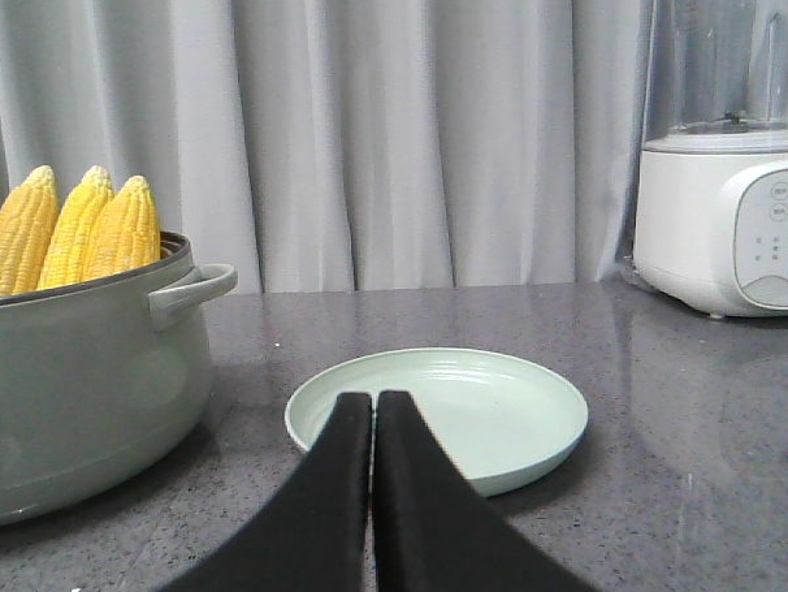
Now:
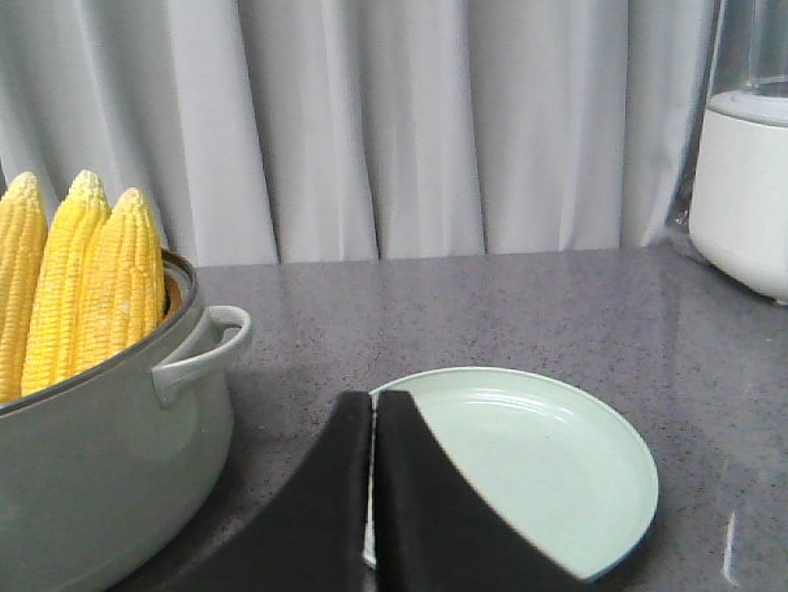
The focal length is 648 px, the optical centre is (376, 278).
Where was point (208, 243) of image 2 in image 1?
hidden
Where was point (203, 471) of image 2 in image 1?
[185, 405]
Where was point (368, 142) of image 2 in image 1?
[348, 182]
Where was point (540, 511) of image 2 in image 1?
[485, 445]
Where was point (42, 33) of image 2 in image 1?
[60, 80]
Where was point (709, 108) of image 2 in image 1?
[644, 149]
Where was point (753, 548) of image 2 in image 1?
[673, 472]
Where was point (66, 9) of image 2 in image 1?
[84, 60]
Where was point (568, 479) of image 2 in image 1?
[513, 424]
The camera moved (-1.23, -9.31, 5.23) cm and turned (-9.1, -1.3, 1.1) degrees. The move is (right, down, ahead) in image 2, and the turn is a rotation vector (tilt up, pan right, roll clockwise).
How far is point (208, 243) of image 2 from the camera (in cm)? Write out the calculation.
Match in image 1: hidden, so can't triangulate
Depth: about 79.2 cm
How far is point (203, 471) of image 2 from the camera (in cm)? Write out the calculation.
Match in image 1: (185, 405)
Lens distortion: small
Corrected for the turn = (185, 405) rotated by (9.1, 1.3, -1.1) degrees = (206, 303)
Shift in y = 303 - 471 = -168 px
Pixels from centre = 303 - 278 = 25 px
Depth = (focal length * move down - pixels from centre * move ahead) / shift = (648 * (-9.31) - 25 * 5.23) / (-168) = (-6032.88 - 130.75) / (-168) = -6163.63 / (-168) = 36.7 cm
